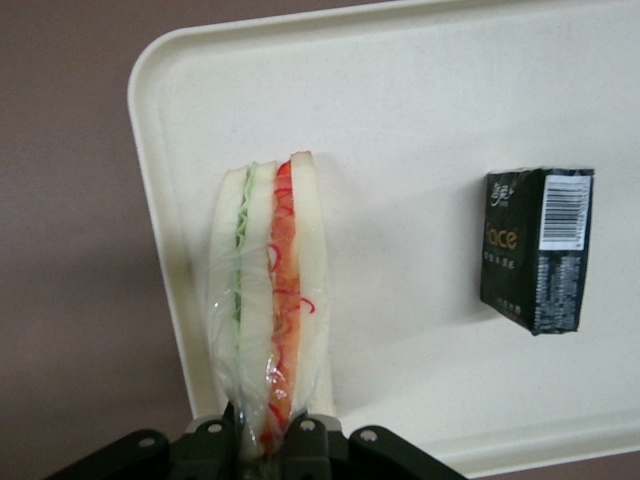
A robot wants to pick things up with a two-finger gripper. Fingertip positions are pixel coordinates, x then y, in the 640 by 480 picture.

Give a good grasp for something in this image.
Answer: [[512, 327], [524, 159]]

